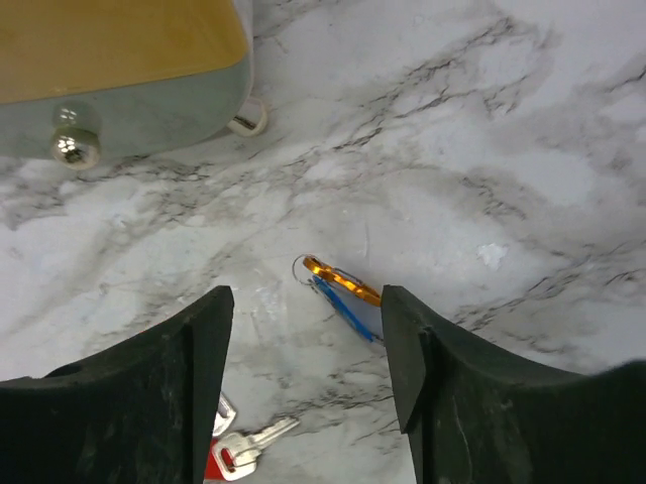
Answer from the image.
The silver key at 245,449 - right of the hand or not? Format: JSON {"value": false}
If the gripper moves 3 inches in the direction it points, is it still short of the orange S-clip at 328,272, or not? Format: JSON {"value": false}
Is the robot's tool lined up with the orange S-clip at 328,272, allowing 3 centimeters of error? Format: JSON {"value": false}
